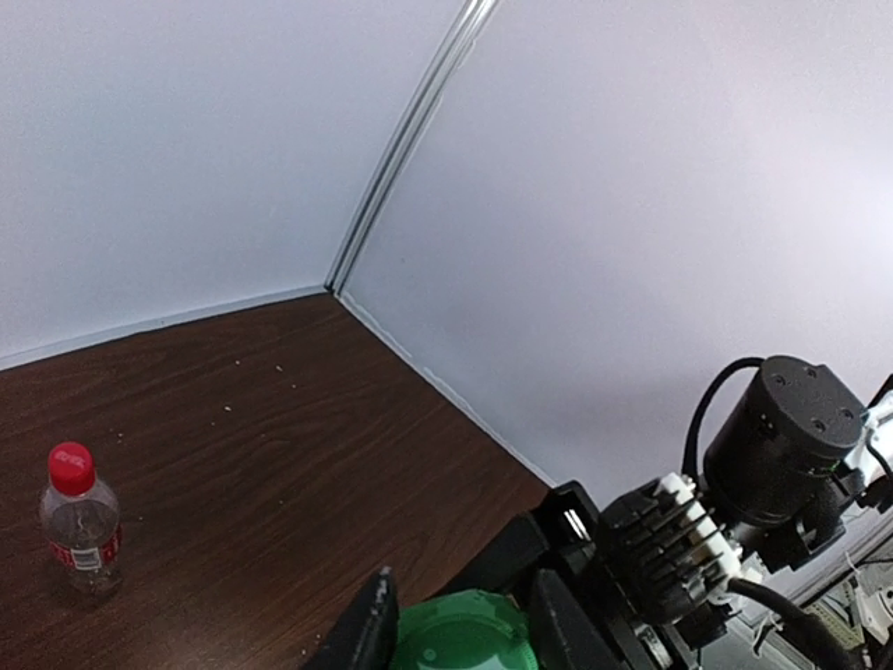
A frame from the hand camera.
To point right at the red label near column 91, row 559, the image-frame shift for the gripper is down.
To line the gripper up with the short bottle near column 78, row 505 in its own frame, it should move 0.242 meters left and 0.093 meters down.
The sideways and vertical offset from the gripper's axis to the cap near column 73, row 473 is 0.229 meters left and 0.065 meters down.
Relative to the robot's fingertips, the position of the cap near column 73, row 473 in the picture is higher.
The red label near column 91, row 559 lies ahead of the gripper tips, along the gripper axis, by 0.085 meters.
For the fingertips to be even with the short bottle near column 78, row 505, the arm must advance 0.092 meters.
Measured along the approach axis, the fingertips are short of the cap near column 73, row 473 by 0.091 meters.
